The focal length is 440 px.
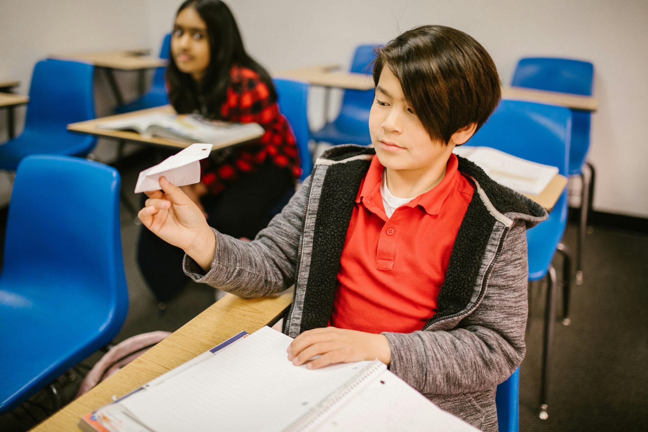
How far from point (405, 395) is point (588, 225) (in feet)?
9.99

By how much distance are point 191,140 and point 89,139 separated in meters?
1.23

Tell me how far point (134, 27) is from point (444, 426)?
426cm

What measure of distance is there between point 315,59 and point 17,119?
2166 millimetres

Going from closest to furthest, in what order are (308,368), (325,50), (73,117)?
(308,368) < (73,117) < (325,50)

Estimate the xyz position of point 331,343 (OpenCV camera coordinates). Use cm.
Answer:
(1, 19, 66)

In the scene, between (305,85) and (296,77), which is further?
(296,77)

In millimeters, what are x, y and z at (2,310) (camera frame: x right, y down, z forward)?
(-859, 253, 1171)

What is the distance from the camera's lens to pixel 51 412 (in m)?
1.36

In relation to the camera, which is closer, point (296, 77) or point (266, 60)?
point (296, 77)

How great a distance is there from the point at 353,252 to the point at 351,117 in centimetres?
228

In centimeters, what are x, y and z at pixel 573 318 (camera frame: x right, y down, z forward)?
(117, 48, 205)

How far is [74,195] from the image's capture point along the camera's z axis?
3.85 ft

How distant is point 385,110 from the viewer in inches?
31.3

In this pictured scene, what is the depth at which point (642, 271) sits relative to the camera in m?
2.48

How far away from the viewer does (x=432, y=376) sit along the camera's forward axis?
2.26 ft

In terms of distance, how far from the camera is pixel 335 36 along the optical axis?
11.4 ft

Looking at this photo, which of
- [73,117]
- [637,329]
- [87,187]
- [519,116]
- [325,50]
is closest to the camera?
[87,187]

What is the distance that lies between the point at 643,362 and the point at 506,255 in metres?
1.51

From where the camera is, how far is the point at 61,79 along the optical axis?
8.61ft

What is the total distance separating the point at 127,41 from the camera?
151 inches

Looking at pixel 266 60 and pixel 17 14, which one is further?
pixel 266 60

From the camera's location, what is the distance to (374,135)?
2.65 ft
